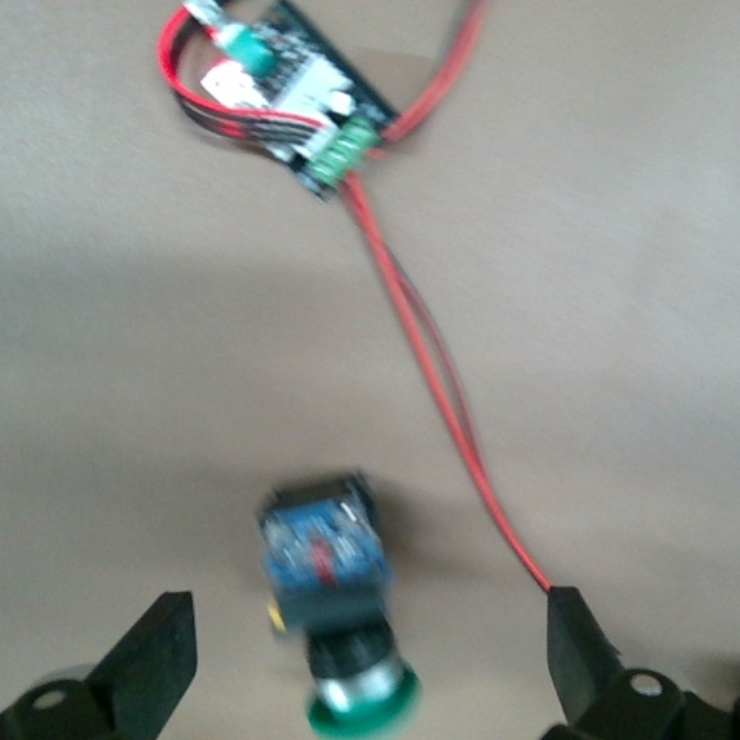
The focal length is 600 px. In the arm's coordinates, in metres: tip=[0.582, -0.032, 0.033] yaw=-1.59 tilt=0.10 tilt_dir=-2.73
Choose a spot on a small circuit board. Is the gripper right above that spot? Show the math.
Small circuit board: pixel (312, 80)
Going straight down, the gripper lands at: (375, 564)
Gap right in the image ≈ -0.015 m
Gap up in the image ≈ 0.144 m
Image right, in the arm's axes = (cos(yaw), sin(yaw)) = (cos(-1.59), sin(-1.59)) = (-0.019, -1.000)
Image up, in the arm's axes = (-sin(yaw), cos(yaw)) = (1.000, -0.019)
Move = gap right × image right + gap up × image up = -0.015 × (-0.019, -1.000) + 0.144 × (1.000, -0.019) = (0.144, 0.012) m
Goal = tip + move = (0.582, -0.032) + (0.144, 0.012) = (0.726, -0.020) m
Distance to move = √(0.144² + 0.012²) = 0.144 m
Lined up (within 0.02 m)? 0.144 ≥ 0.02, so no
